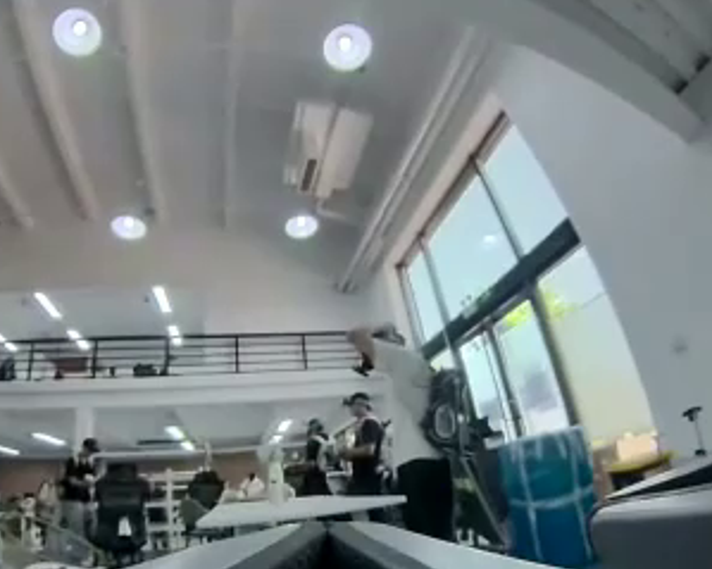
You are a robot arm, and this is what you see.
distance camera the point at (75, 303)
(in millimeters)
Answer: Maybe 5736 mm.
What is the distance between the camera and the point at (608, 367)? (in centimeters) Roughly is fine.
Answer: Maybe 286 cm.
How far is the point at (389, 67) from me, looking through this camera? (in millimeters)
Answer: 4656 mm from the camera.
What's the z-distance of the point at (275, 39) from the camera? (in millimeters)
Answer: The depth is 4146 mm.
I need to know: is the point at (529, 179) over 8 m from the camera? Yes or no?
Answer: No.
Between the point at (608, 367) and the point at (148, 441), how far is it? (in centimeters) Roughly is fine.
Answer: About 783 cm, straight-line.
